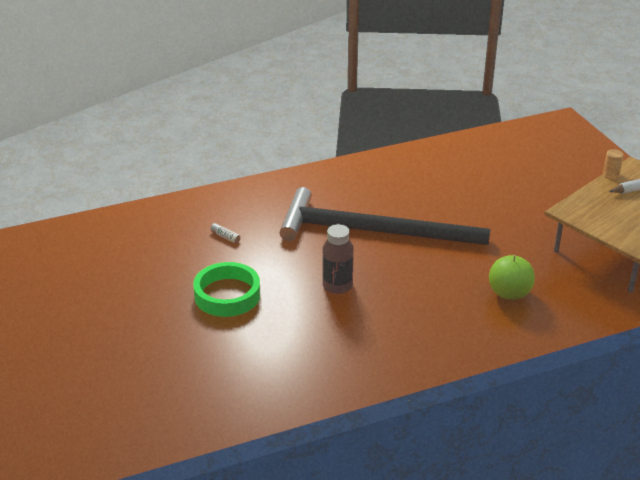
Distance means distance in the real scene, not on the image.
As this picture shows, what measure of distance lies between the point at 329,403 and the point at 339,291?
219 mm

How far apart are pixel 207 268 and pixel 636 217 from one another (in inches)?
24.45

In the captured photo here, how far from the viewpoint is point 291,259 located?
5.155ft

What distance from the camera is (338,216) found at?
63.81 inches

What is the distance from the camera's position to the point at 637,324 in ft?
4.764

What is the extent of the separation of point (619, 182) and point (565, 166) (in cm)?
18.6

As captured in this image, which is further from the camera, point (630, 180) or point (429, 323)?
point (630, 180)

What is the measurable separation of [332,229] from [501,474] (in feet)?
1.740

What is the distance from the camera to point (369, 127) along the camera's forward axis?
9.296 ft

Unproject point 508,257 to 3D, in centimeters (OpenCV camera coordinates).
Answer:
(26.3, 2.4, 148.1)

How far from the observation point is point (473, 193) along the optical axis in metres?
1.713

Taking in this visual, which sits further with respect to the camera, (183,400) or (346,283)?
(346,283)

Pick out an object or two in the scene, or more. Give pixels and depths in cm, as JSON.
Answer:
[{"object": "battery", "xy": [225, 233], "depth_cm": 160.4}, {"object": "bottle", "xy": [338, 260], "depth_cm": 147.1}]

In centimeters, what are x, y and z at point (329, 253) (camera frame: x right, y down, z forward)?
(1.3, 1.9, 147.1)

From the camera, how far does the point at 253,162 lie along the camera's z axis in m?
3.557

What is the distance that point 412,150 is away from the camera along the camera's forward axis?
182.1cm

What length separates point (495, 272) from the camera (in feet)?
4.831

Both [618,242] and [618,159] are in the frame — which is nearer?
[618,242]
